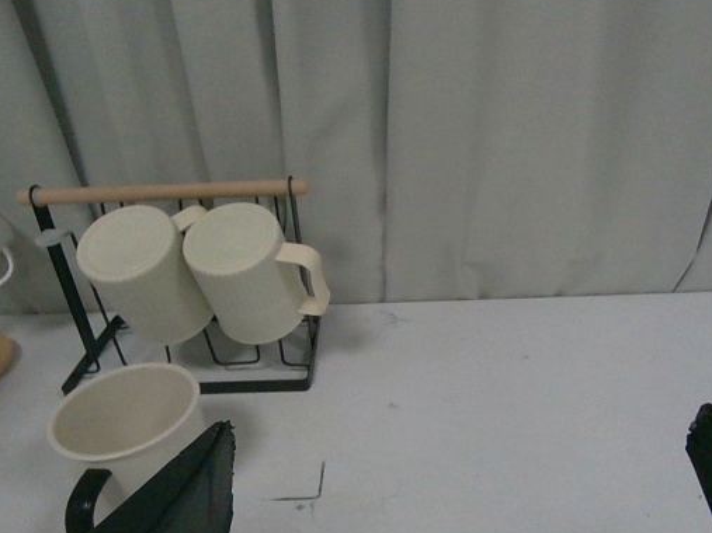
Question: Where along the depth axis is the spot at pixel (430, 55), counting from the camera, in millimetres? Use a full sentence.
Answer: In camera coordinates, the spot at pixel (430, 55) has a depth of 465 mm.

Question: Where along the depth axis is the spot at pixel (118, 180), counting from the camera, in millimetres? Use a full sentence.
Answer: In camera coordinates, the spot at pixel (118, 180) has a depth of 556 mm.

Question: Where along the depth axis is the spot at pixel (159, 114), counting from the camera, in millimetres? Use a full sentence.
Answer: In camera coordinates, the spot at pixel (159, 114) has a depth of 510 mm.

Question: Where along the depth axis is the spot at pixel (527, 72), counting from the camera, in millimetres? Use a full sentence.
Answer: In camera coordinates, the spot at pixel (527, 72) has a depth of 477 mm.

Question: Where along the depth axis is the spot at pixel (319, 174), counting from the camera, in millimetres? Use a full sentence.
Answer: In camera coordinates, the spot at pixel (319, 174) has a depth of 542 mm.

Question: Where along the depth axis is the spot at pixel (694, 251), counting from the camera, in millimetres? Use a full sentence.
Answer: In camera coordinates, the spot at pixel (694, 251) has a depth of 581 mm.

